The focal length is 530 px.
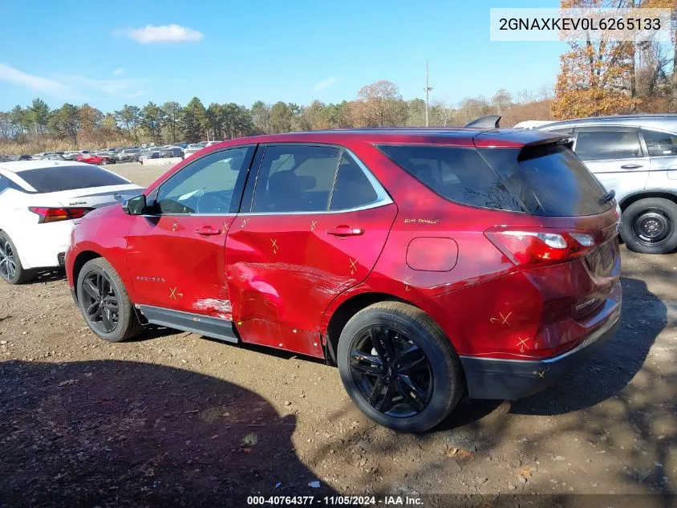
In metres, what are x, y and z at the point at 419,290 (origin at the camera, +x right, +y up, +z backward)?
(0.43, -0.19, -2.87)

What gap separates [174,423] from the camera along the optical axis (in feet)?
11.3

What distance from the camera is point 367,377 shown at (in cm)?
332

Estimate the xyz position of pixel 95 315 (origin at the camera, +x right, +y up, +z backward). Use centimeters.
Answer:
(-223, -57, -490)

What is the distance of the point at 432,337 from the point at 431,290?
0.27 meters

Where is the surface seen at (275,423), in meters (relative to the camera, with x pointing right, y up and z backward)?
(-0.40, -1.07, -3.38)

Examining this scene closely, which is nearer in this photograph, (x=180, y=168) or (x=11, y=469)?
(x=11, y=469)

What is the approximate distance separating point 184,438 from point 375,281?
1523 mm

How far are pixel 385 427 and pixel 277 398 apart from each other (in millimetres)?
833

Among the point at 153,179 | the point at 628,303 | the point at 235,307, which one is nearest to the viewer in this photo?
the point at 235,307

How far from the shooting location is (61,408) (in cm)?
365

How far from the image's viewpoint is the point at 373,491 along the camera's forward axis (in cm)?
271

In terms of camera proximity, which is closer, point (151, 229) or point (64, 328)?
point (151, 229)

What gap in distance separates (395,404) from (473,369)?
60cm

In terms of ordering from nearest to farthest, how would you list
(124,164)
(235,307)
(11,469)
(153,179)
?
(11,469) → (235,307) → (153,179) → (124,164)

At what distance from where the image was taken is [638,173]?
6.98 m

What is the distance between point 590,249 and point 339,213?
1415 millimetres

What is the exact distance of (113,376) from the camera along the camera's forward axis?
13.6 feet

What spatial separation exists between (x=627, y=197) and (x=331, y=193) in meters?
5.39

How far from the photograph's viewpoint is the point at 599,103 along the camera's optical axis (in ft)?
81.2

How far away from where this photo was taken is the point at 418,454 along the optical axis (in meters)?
3.00

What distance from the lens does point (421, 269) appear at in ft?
9.43

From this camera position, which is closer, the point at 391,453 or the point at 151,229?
the point at 391,453
